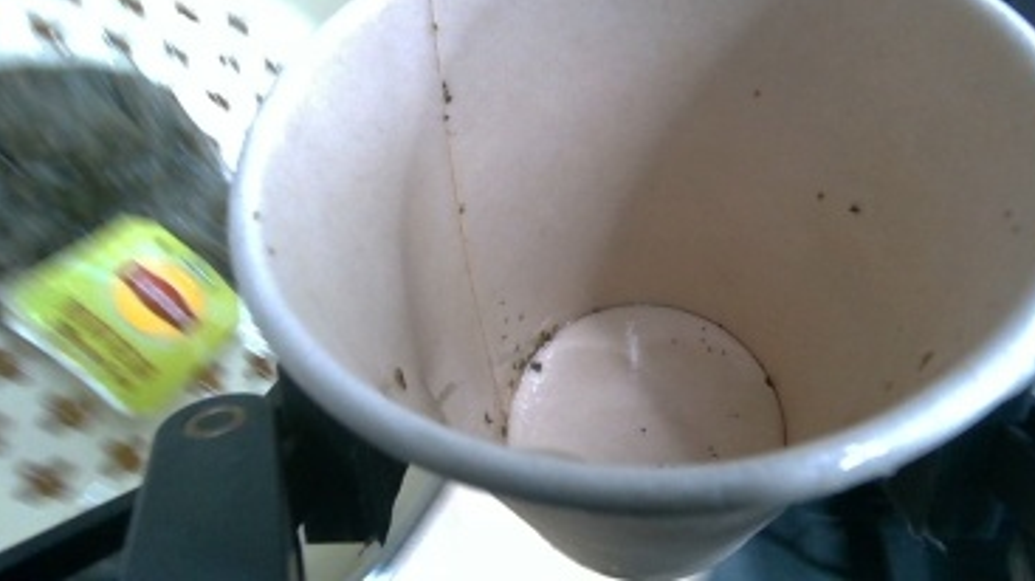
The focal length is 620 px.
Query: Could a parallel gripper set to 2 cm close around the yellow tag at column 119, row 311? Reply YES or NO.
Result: NO
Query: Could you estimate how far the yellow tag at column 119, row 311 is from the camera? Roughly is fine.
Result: From the lens, the yellow tag at column 119, row 311 is about 11 cm away.
